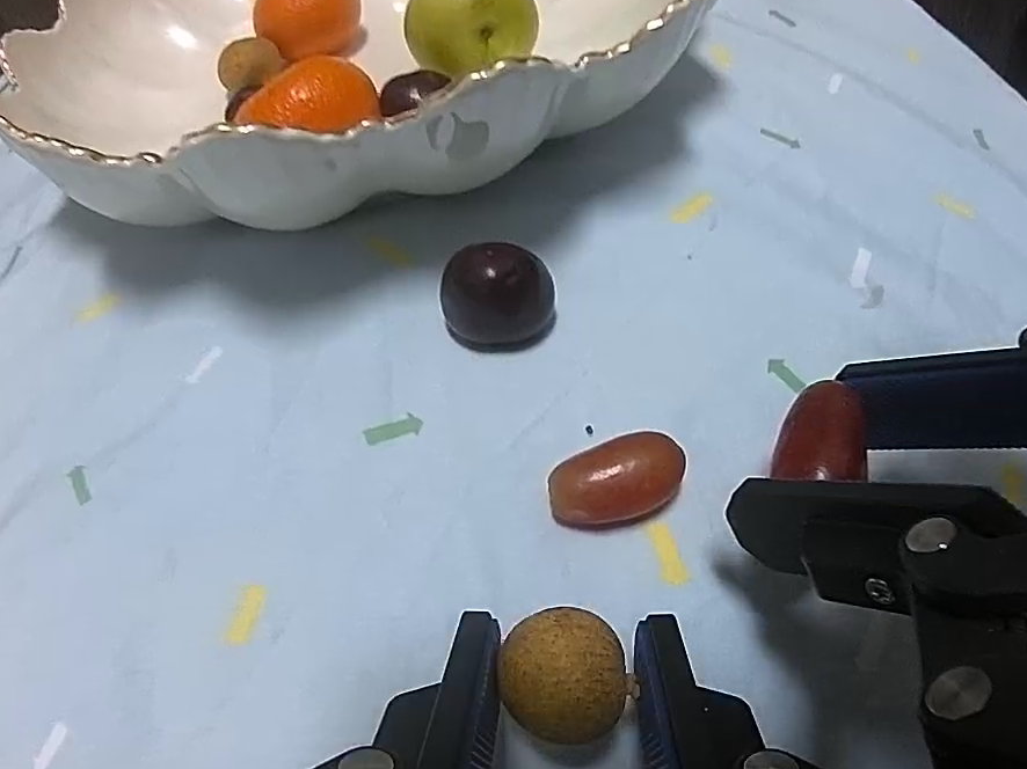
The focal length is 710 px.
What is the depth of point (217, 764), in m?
0.13
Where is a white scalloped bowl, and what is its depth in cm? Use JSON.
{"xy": [646, 51], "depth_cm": 16.7}
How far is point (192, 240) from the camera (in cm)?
20.5
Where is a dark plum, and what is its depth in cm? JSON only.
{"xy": [497, 294], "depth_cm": 17.1}
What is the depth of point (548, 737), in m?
0.11
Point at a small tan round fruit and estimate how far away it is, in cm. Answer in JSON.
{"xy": [565, 676], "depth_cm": 10.5}
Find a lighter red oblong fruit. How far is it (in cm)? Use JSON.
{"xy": [617, 477], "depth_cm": 15.2}
